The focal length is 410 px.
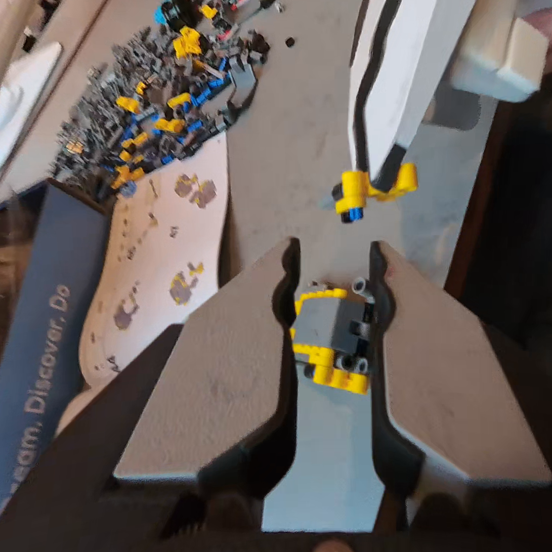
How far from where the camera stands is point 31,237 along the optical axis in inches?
13.41

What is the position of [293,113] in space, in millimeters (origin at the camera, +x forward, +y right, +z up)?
(306, 17, 121)

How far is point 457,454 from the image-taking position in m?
0.062

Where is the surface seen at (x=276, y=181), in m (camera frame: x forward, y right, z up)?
(0.289, 0.004, 0.066)

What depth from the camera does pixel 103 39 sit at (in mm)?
579

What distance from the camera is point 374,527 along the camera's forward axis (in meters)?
0.170

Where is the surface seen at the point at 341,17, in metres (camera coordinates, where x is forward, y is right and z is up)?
(0.318, 0.055, 0.202)

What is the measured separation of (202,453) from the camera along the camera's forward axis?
69mm

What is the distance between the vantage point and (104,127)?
0.455 meters

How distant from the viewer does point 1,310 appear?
311 mm

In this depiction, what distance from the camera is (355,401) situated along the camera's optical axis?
196mm

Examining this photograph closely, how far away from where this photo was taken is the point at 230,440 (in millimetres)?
70
